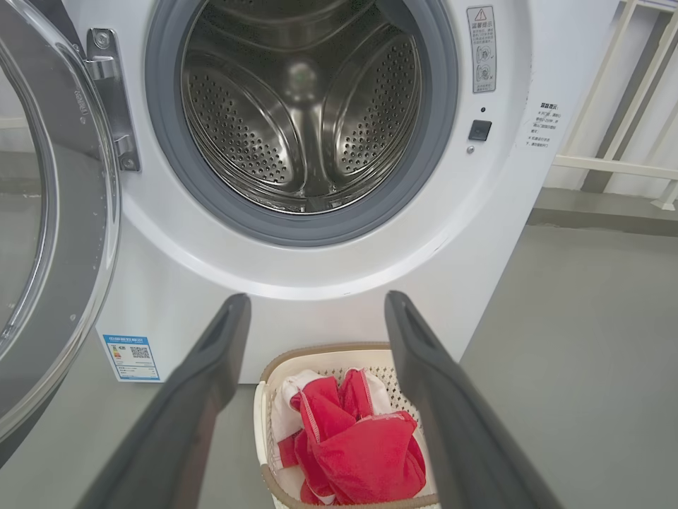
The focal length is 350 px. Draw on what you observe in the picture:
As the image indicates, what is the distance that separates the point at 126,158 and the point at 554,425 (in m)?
0.728

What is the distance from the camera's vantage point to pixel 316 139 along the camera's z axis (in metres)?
0.651

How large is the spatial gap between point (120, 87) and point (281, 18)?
0.310 m

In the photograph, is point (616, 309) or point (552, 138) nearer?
point (552, 138)

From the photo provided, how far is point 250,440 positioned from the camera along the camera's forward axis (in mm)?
500

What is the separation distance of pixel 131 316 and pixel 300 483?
30.8 cm

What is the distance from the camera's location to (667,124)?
1247 mm

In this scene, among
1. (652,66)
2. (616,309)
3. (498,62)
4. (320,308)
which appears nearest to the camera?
(498,62)

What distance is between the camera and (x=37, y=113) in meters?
0.219

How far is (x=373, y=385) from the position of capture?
1.652 feet

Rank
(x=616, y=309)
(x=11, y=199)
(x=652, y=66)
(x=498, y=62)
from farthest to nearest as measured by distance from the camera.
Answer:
(x=652, y=66) → (x=616, y=309) → (x=498, y=62) → (x=11, y=199)

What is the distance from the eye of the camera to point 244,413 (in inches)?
21.06

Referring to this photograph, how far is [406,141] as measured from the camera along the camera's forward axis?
0.408 m

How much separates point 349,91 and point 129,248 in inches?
17.31

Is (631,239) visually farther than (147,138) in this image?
Yes

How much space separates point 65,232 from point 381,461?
0.384 metres

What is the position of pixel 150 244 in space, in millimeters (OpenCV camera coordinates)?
(-220, -12, 387)

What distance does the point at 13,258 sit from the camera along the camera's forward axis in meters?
0.224

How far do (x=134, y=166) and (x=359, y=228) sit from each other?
261 millimetres

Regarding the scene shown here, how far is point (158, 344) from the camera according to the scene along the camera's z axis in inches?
18.83

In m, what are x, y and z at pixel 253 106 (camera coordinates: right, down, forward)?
(-0.153, -0.266, 0.604)

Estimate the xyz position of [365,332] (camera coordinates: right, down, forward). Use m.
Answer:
(0.038, 0.114, 0.510)

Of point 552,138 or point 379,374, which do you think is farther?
point 379,374
